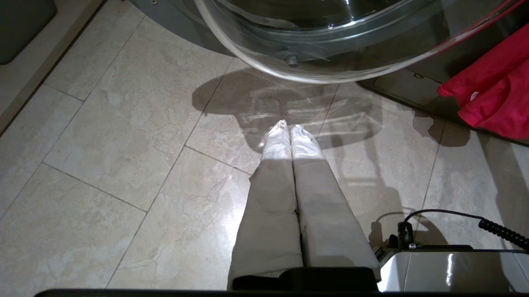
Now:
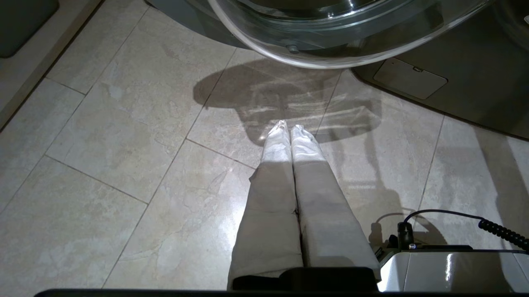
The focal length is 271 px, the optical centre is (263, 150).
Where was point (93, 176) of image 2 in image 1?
[91, 184]
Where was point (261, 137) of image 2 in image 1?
[261, 144]
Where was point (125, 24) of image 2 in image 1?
[124, 29]
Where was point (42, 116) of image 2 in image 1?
[40, 123]
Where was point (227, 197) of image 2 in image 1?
[226, 205]
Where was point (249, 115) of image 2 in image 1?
[248, 121]
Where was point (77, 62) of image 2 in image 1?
[75, 68]
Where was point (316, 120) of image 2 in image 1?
[316, 126]
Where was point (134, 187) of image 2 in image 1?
[132, 195]
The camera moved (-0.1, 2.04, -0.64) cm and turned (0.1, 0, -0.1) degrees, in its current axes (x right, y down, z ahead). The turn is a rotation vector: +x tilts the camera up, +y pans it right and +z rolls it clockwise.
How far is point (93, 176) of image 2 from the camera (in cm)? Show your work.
Same point in image 1: (91, 184)
Lens distortion: small
With the camera's turn undone = (91, 184) rotated by (-0.1, 0, 0.1) degrees = (91, 184)
Disparity in y = 184 - 176 = 8 px, too small to triangulate
Depth by eye ≈ 73.3 cm
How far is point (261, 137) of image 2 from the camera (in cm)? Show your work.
Same point in image 1: (261, 144)
Lens distortion: small
With the camera's turn undone = (261, 144) rotated by (-0.1, 0, 0.1) degrees = (261, 144)
Disparity in y = 144 - 137 = 7 px, too small to triangulate
Depth by eye ≈ 77.4 cm
